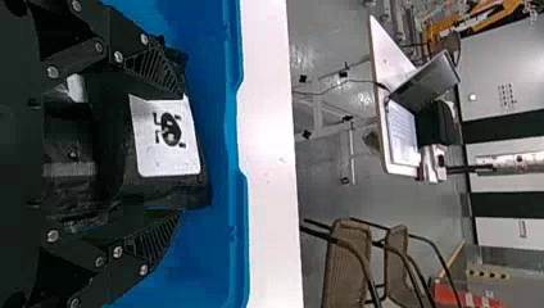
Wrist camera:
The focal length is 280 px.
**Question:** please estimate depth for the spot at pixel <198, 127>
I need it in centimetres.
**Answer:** Its depth is about 26.1 cm.

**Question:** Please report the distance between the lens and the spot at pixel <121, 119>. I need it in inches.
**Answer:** The depth is 6.9 in.

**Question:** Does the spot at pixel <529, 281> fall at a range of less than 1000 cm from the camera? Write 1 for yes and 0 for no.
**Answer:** 1

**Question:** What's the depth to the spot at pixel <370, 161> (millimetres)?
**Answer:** About 2719 mm from the camera.

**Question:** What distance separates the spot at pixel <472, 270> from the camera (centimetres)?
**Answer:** About 635.4 cm from the camera.

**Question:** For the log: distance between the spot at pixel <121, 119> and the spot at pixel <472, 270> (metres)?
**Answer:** About 8.181 m, straight-line.

